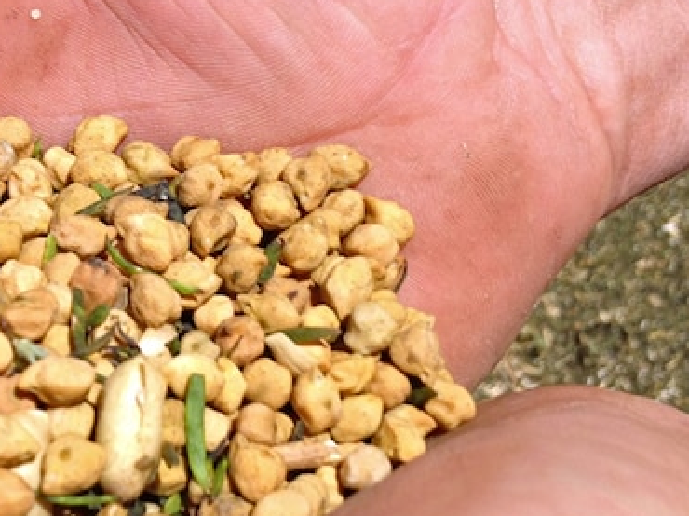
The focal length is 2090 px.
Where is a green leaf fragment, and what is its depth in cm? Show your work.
Pixel: (196, 431)
Opposite edges: (194, 375), (205, 490)
Apparent span = √((205 − 194)² + (490 − 375)²) = 116 px
Physical span ≈ 1.5 cm
Distance = focal length × physical span / apparent span = 2090 × 1.5 / 116 = 27.0 cm
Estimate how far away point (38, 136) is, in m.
0.316
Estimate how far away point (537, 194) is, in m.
0.312
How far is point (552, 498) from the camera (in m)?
0.234
